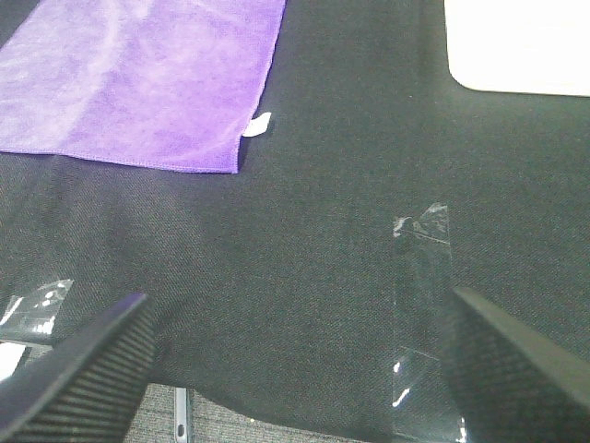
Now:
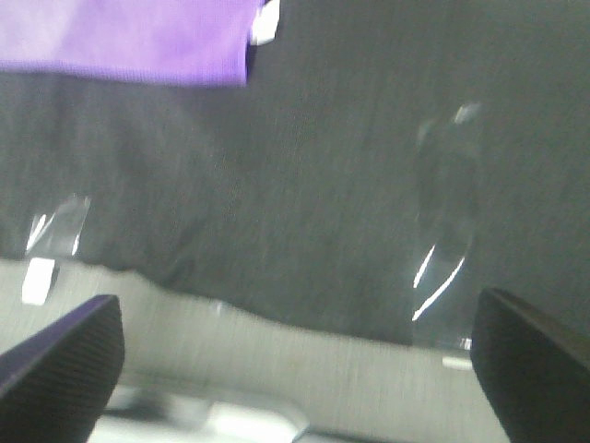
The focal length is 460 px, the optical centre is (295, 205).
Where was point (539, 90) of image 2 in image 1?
[503, 193]
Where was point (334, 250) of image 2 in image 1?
[313, 335]
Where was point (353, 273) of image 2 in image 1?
[331, 359]
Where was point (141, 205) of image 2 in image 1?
[124, 285]
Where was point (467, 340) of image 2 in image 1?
[448, 437]
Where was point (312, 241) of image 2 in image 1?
[292, 325]
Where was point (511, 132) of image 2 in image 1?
[479, 228]
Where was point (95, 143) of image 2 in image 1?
[87, 225]
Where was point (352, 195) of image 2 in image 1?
[332, 281]
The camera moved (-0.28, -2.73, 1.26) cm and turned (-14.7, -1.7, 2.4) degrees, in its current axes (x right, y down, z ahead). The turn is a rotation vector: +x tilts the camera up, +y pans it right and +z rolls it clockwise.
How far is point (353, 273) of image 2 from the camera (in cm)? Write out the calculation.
In image 1: (331, 359)
Lens distortion: small
Without the rotation = (331, 359) rotated by (14.7, 1.7, -2.4) degrees = (346, 234)
Parallax in y = 234 - 273 = -39 px
Pixels from centre = 234 - 205 = 29 px
Depth = (focal length * move down - pixels from centre * move ahead) / parallax = (460 * (-2.73) - 29 * 1.26) / (-39) = (-1255.8 - 36.54) / (-39) = -1292.34 / (-39) = 33.1 cm
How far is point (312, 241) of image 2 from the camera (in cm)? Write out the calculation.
In image 1: (292, 325)
Lens distortion: small
Without the rotation = (292, 325) rotated by (14.7, 1.7, -2.4) degrees = (308, 204)
Parallax in y = 204 - 241 = -37 px
Pixels from centre = 204 - 205 = -1 px
Depth = (focal length * move down - pixels from centre * move ahead) / parallax = (460 * (-2.73) - (-1) * 1.26) / (-37) = (-1255.8 - (-1.26)) / (-37) = -1254.54 / (-37) = 33.9 cm
